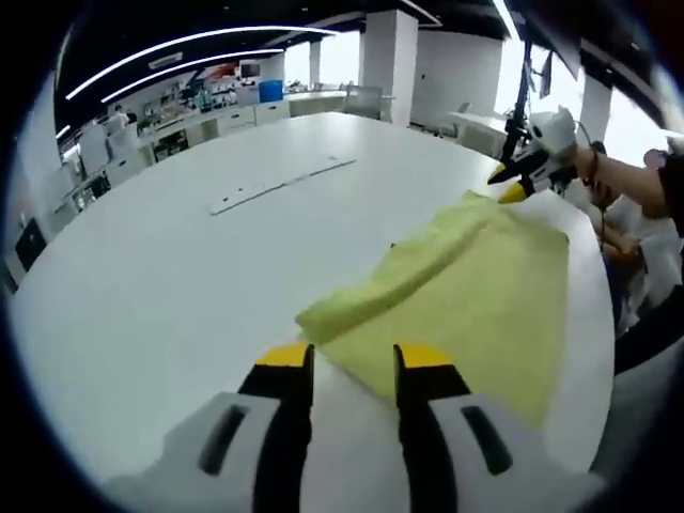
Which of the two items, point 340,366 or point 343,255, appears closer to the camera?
point 340,366

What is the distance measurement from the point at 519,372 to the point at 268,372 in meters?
0.192

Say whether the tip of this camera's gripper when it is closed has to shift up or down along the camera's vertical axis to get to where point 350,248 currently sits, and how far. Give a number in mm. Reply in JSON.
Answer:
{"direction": "up", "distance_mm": 54}

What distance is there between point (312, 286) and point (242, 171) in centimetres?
33.7

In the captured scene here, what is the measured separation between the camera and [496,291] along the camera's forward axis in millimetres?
198

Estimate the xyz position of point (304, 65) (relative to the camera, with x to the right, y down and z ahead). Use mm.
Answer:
(-1238, -4844, 4308)

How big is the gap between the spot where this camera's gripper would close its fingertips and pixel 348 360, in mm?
35

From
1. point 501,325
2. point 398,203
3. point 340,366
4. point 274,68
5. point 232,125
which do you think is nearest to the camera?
point 340,366

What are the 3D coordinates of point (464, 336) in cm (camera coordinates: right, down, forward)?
(9.4, 7.0, 16.2)

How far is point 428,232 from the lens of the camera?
26.0 cm

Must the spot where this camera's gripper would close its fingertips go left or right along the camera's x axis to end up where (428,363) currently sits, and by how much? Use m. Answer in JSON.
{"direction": "right", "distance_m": 0.039}

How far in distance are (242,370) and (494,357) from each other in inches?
7.86

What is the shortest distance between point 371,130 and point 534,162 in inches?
20.71

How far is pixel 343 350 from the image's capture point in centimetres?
15.3

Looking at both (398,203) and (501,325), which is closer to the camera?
(501,325)

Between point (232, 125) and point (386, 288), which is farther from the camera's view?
point (232, 125)

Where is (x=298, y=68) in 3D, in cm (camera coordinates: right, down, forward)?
(-138.1, -477.4, 435.1)

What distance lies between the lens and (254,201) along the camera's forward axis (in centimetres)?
31.1

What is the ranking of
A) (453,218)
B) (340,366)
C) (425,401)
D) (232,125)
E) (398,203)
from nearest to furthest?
(425,401) < (340,366) < (453,218) < (398,203) < (232,125)

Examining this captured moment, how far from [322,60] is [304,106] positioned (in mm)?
3410

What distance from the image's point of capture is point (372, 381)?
13.6 centimetres

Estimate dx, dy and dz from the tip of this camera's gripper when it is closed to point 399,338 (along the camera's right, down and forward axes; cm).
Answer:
(3.9, 1.5, 3.6)

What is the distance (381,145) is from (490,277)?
1.463ft

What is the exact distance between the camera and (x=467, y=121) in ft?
5.284

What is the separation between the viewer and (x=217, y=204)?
304mm

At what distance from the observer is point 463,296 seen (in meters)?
0.192

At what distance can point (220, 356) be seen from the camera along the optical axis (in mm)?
141
